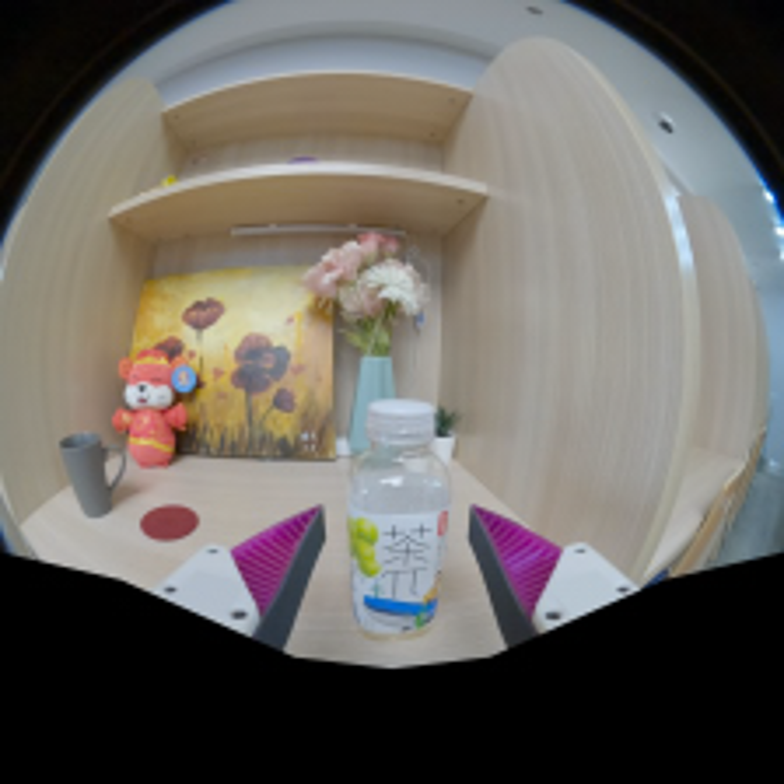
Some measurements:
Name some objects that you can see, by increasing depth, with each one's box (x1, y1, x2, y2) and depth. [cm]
1. clear plastic bottle: [350, 399, 452, 637]; 15.6 cm
2. red round coaster: [140, 504, 200, 542]; 27.9 cm
3. red plush toy: [112, 350, 186, 469]; 43.1 cm
4. pink and white flowers: [301, 231, 427, 357]; 48.3 cm
5. light blue vase: [350, 357, 396, 455]; 52.9 cm
6. yellow flower painting: [133, 266, 336, 458]; 56.0 cm
7. small potted plant: [430, 406, 458, 466]; 57.2 cm

